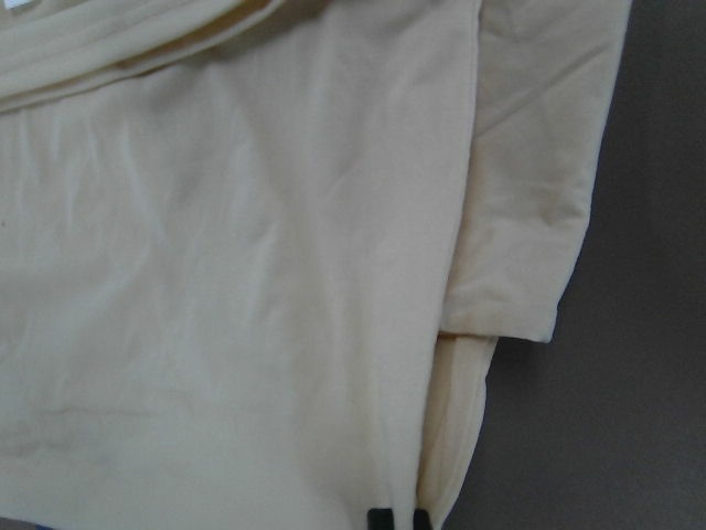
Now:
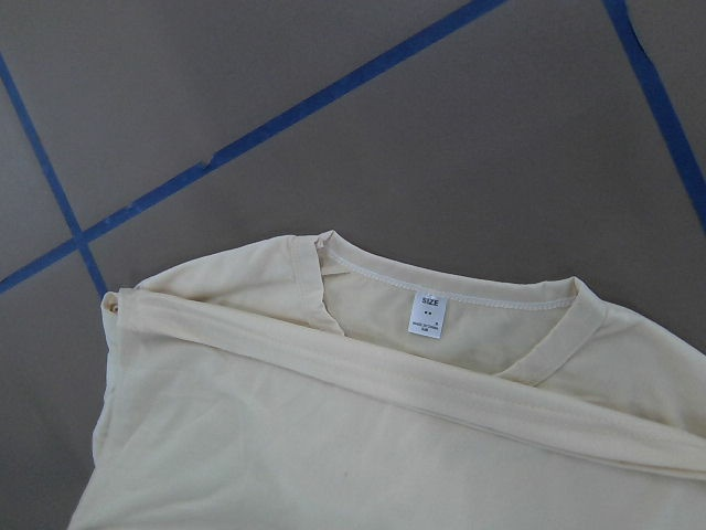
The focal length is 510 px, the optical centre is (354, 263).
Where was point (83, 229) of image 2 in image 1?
out of view
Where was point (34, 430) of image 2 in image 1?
out of view
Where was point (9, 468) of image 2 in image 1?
out of view
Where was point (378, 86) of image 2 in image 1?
out of view
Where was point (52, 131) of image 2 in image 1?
out of view
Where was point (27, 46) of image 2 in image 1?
out of view
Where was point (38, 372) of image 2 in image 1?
out of view
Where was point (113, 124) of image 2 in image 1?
out of view
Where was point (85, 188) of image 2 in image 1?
out of view
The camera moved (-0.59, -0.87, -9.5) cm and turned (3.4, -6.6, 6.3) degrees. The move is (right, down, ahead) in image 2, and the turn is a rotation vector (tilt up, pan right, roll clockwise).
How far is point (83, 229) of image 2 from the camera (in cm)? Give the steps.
Same point in image 1: out of view, so can't triangulate
Depth ≈ 38.8 cm
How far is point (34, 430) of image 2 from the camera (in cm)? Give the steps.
Same point in image 1: out of view, so can't triangulate
Depth ≈ 43.3 cm
